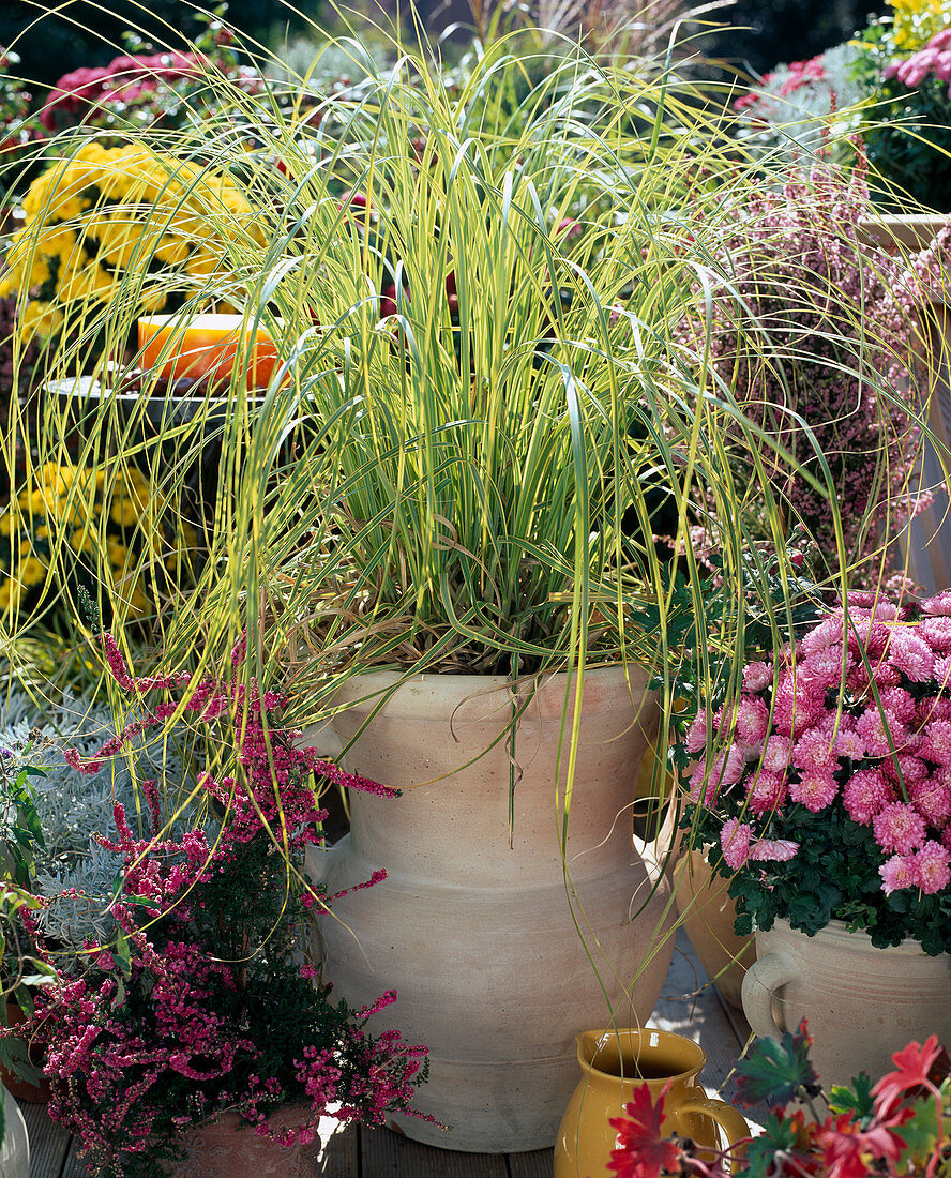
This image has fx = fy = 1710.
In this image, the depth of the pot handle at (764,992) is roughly 1.5 m.
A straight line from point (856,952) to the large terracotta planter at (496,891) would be 0.3 m long.
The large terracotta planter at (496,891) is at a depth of 1.5 m.
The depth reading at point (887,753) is 1.4 m.
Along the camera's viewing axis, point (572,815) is 1.6 m out.
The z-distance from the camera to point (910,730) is 1.5 m.
